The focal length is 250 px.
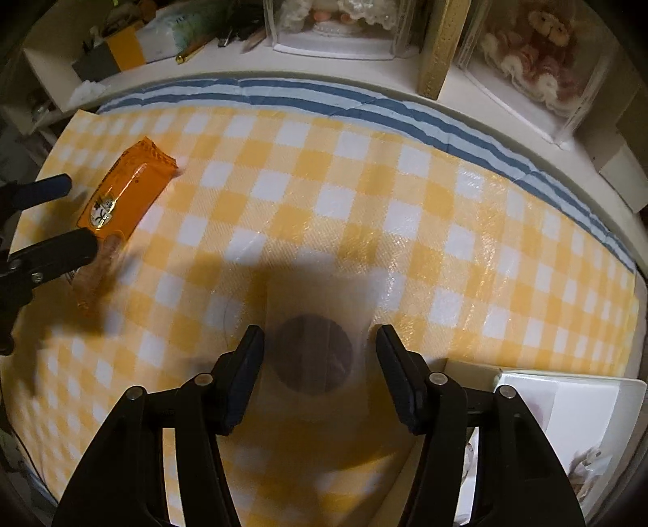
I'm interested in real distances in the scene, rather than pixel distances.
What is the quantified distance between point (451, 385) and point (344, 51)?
27.0 centimetres

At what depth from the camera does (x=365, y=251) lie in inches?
4.89

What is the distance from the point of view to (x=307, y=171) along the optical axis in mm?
134

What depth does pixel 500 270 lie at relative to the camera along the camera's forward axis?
0.389ft

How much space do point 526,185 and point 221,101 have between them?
0.768 feet

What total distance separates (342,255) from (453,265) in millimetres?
61

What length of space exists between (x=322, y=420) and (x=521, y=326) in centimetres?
13.1

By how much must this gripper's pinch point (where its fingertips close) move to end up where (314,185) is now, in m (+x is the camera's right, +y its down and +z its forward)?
(-0.003, -0.080, 0.003)

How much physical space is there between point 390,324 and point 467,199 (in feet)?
0.285

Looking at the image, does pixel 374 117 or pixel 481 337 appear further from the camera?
pixel 374 117

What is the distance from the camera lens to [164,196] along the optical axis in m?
0.137

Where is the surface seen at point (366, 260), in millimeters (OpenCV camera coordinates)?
(24, -2, 123)

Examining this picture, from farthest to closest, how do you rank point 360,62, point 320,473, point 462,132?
point 360,62 > point 462,132 > point 320,473

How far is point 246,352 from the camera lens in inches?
3.58

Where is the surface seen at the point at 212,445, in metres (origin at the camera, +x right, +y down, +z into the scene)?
(-0.028, 0.048, 0.049)

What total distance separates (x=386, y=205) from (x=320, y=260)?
46mm

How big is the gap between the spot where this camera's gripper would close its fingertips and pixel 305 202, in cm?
7.1

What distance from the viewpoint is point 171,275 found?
12.7 cm

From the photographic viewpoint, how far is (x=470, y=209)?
0.124m

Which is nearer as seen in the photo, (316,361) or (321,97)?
(316,361)

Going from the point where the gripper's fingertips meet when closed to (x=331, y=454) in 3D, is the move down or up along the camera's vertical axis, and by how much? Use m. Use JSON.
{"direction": "down", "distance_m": 0.064}

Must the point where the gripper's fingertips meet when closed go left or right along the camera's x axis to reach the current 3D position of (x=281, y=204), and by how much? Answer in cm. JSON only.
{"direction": "left", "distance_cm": 2.1}

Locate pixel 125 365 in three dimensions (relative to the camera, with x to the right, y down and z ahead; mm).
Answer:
(-123, 64, 114)

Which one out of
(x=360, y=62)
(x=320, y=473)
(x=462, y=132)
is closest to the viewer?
(x=320, y=473)

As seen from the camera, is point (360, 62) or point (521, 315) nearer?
point (521, 315)

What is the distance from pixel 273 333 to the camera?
0.389ft

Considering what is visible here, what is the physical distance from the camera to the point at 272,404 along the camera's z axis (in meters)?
0.112
